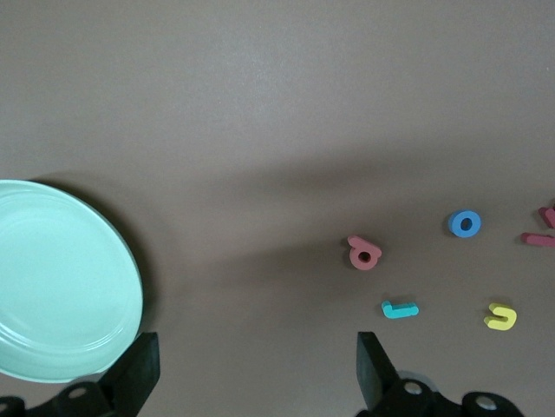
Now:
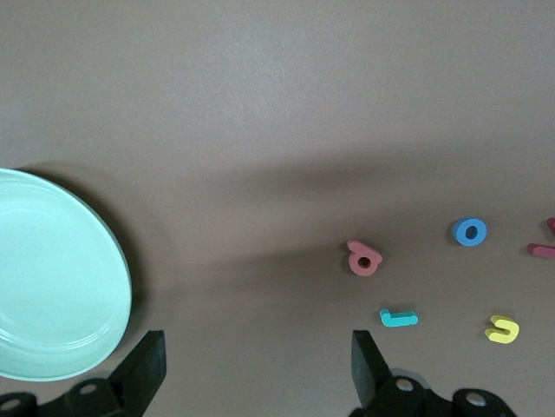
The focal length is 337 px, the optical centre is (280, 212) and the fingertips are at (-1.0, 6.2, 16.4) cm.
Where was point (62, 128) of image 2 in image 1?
[71, 139]
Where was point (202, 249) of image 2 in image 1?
[208, 250]
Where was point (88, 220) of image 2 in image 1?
[99, 226]
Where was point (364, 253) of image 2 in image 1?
[364, 247]
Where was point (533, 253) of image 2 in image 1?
[527, 241]
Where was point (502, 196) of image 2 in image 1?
[494, 188]
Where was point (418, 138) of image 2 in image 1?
[411, 136]
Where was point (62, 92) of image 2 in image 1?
[69, 105]
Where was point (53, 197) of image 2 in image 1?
[64, 206]
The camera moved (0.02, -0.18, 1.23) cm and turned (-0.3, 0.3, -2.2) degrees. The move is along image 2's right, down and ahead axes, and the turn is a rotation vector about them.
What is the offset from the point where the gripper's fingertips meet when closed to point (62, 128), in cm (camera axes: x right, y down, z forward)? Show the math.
Match in image 1: (71, 139)
Lens distortion: small
Corrected for the turn = (71, 139) rotated by (0.3, -0.3, 2.2) degrees = (71, 129)
Parallax in x = 71 − 62 = 9 px, too small to triangulate
Depth ≈ 27.4 cm
Right of the camera ≈ -17.9 cm
Down from the camera ≈ -6.9 cm
Offset = (right, down, depth) − fingertips = (-17.9, -6.9, 27.4) − (-1.0, 6.2, 16.4) = (-16.9, -13.1, 11.0) cm
Would the fingertips close on that exact spot? no
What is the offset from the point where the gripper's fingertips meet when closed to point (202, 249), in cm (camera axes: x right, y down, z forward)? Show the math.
Match in image 1: (208, 250)
Lens distortion: small
Corrected for the turn = (208, 250) rotated by (0.3, -0.3, 2.2) degrees = (205, 245)
Parallax in y = 245 − 249 = -4 px, too small to triangulate
Depth ≈ 29.7 cm
Right of the camera = (x − centre x) × depth / focal length = (202 − 280) × 29.7 / 337 = -6.9 cm
Down from the camera = (y − centre y) × depth / focal length = (249 − 212) × 29.7 / 337 = 3.3 cm
Offset = (right, down, depth) − fingertips = (-6.9, 3.3, 29.7) − (-1.0, 6.2, 16.4) = (-5.9, -2.9, 13.3) cm
Would the fingertips close on that exact spot? no
